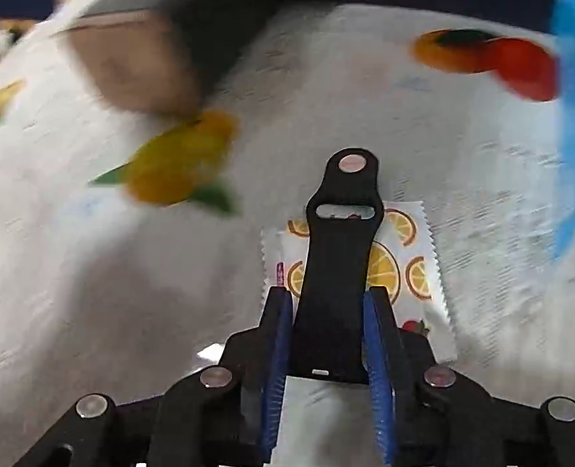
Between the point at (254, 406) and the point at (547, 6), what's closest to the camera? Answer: the point at (254, 406)
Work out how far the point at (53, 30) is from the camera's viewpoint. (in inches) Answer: 13.3 in
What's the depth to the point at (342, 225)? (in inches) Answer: 5.7 in
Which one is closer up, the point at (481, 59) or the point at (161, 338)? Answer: the point at (161, 338)
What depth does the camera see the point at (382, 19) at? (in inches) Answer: 8.4 in
